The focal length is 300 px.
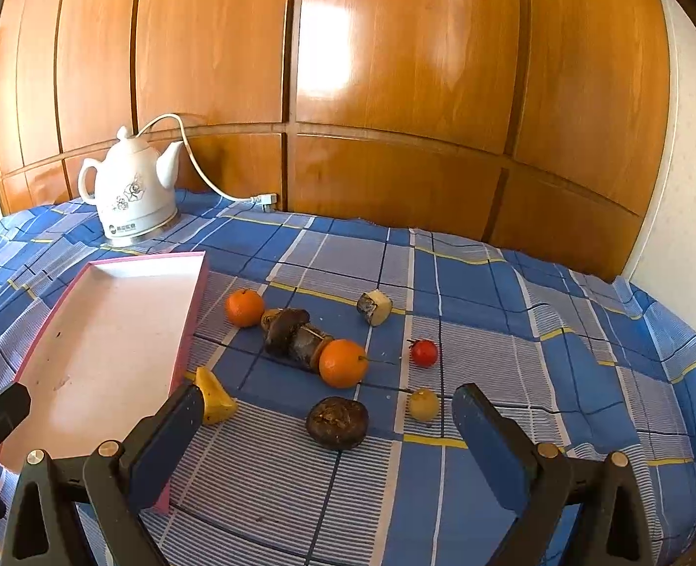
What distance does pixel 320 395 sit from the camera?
0.243 metres

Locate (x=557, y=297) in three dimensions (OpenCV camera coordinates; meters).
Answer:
(0.344, 0.019, 0.409)

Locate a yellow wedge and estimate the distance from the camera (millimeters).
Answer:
(216, 397), 195 millimeters

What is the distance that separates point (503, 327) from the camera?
1.105 feet

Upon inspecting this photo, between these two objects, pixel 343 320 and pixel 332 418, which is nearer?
pixel 332 418

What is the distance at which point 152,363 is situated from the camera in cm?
23.1

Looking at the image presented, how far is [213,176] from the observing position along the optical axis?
552 mm

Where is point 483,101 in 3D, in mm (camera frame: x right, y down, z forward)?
(229, -300, 399)

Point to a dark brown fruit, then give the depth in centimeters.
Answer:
(336, 422), 19.8 centimeters

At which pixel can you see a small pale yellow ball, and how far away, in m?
(423,404), 0.221 m

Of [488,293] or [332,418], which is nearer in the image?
[332,418]

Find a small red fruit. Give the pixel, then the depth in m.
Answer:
(423,352), 0.273 m

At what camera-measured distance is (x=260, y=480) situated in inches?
6.74

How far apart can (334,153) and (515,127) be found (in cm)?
32.6

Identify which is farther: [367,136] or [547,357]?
[367,136]

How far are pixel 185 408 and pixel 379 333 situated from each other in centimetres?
24.5

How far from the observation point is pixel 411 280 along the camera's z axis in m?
0.399

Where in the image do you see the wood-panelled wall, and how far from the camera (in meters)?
(383, 74), 0.406 meters

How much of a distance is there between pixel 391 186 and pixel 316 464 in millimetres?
456

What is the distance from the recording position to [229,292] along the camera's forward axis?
338 millimetres

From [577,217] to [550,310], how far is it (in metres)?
0.287

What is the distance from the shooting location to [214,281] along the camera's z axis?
35.3 centimetres
